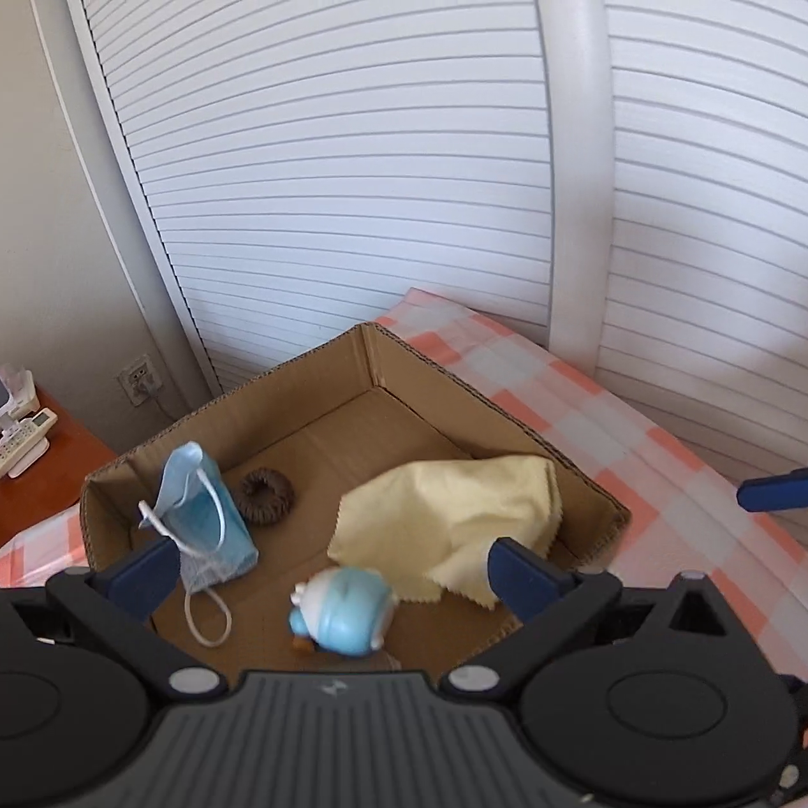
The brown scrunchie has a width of 4 cm.
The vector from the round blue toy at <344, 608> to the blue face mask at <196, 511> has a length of 12 cm.
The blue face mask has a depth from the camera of 29 cm.
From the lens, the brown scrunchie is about 33 cm away.
